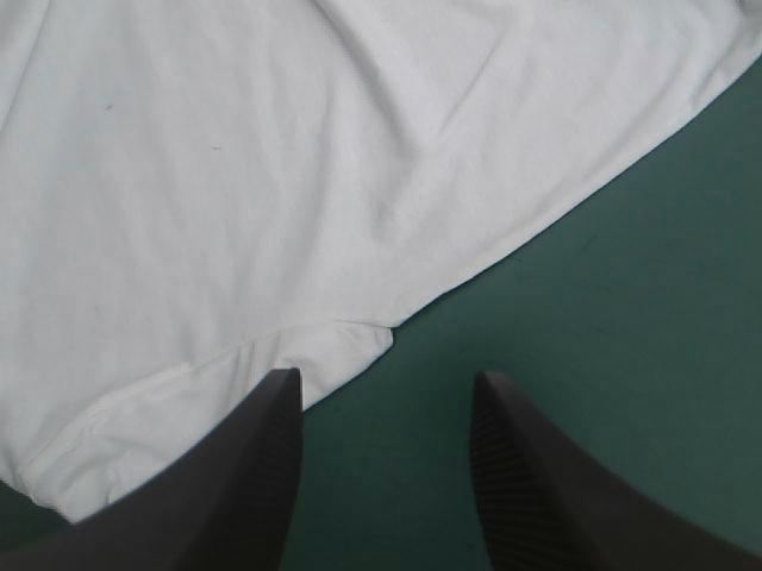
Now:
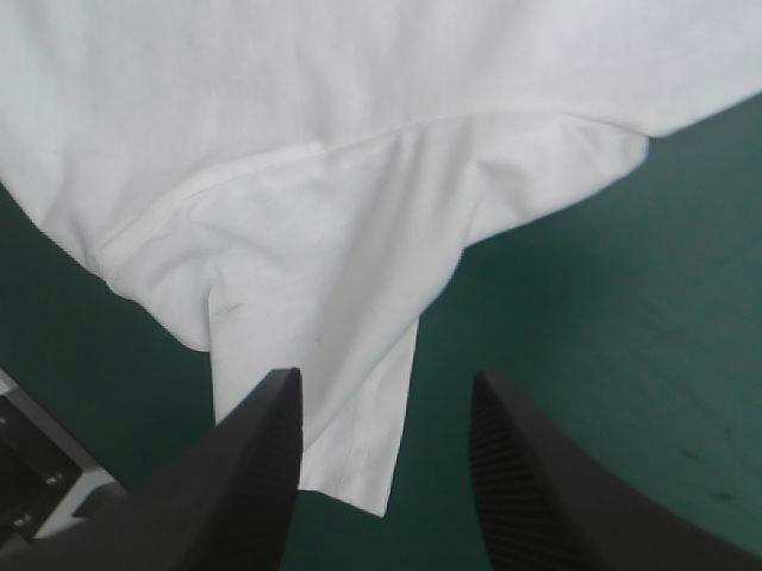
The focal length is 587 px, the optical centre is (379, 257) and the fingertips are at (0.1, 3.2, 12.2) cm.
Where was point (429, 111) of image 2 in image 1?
[256, 331]
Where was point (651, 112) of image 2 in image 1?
[385, 313]
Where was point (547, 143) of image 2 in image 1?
[327, 341]
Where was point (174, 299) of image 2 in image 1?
[81, 499]
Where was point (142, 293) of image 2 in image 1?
[56, 497]
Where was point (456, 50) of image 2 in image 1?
[270, 290]
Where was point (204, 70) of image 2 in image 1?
[106, 322]
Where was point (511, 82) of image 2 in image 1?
[303, 306]
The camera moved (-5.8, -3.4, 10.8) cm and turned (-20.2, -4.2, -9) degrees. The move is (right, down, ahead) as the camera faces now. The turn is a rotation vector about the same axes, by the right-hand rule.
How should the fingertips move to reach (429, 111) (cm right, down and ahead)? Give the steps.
Same point in image 1: (256, 331)
Lens distortion: small
Without the rotation = (256, 331) rotated by (20.2, 4.2, 9) degrees = (305, 105)
Parallax in x = 305 − 429 = -124 px
Pixels from centre = 305 − 379 = -74 px
Depth = (focal length × move right − pixels from centre × move ahead) ÷ parallax = (587 × (-5.8) − (-74) × 10.8) ÷ (-124) = (-3404.6 − (-799.2)) ÷ (-124) = -2605.4 ÷ (-124) = 21.0 cm
Right of the camera = (x − centre x) × depth ÷ focal length = (429 − 379) × 21.0 ÷ 587 = 1.8 cm
Down from the camera = (y − centre y) × depth ÷ focal length = (111 − 257) × 21.0 ÷ 587 = -5.2 cm
From the fingertips = (right, down, depth) − fingertips = (1.8, -5.2, 21.0) − (0.1, 3.2, 12.2) = (1.7, -8.4, 8.8) cm
Would the fingertips close on that exact spot? no
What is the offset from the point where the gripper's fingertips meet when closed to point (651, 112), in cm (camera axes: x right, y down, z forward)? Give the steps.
Same point in image 1: (385, 313)
Lens distortion: small
Without the rotation = (385, 313) rotated by (20.2, 4.2, 9) degrees = (437, 107)
Parallax in x = 437 − 651 = -214 px
Pixels from centre = 437 − 379 = 58 px
Depth = (focal length × move right − pixels from centre × move ahead) ÷ parallax = (587 × (-5.8) − 58 × 10.8) ÷ (-214) = (-3404.6 − 626.4) ÷ (-214) = -4031 ÷ (-214) = 18.8 cm
Right of the camera = (x − centre x) × depth ÷ focal length = (651 − 379) × 18.8 ÷ 587 = 8.7 cm
Down from the camera = (y − centre y) × depth ÷ focal length = (112 − 257) × 18.8 ÷ 587 = -4.6 cm
From the fingertips = (right, down, depth) − fingertips = (8.7, -4.6, 18.8) − (0.1, 3.2, 12.2) = (8.6, -7.8, 6.6) cm
Would the fingertips close on that exact spot? no
